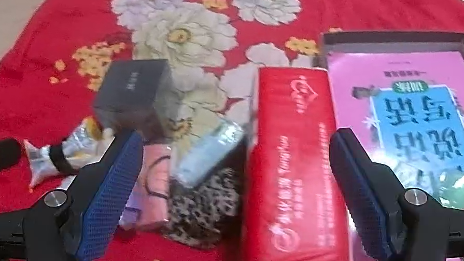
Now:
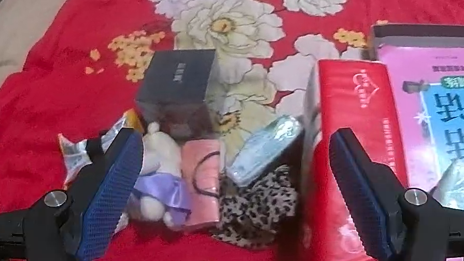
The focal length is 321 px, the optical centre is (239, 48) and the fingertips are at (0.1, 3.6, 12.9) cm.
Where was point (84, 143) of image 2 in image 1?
[47, 148]
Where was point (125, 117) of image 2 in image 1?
[84, 123]
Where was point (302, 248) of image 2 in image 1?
[242, 246]
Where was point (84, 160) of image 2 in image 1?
[47, 164]
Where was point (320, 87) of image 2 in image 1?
[259, 93]
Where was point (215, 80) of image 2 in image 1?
[168, 89]
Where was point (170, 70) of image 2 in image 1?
[124, 79]
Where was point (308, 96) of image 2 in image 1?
[251, 103]
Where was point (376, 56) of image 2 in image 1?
[326, 63]
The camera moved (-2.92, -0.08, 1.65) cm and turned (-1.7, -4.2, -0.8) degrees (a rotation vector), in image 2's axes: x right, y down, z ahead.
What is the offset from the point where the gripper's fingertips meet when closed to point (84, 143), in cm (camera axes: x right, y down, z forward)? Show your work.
In image 1: (47, 148)
Lens distortion: too large to triangulate
Depth: about 30.6 cm
Right of the camera: about -16.7 cm
Down from the camera: about 10.3 cm
From the fingertips = (right, down, depth) - fingertips = (-16.7, 10.3, 30.6) - (0.1, 3.6, 12.9) = (-16.8, 6.7, 17.7) cm
Between the fingers? no
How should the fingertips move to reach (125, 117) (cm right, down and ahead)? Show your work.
In image 1: (84, 123)
Lens distortion: too large to triangulate
Depth: about 32.4 cm
Right of the camera: about -12.2 cm
Down from the camera: about 7.4 cm
From the fingertips = (right, down, depth) - fingertips = (-12.2, 7.4, 32.4) - (0.1, 3.6, 12.9) = (-12.3, 3.8, 19.5) cm
Between the fingers? no
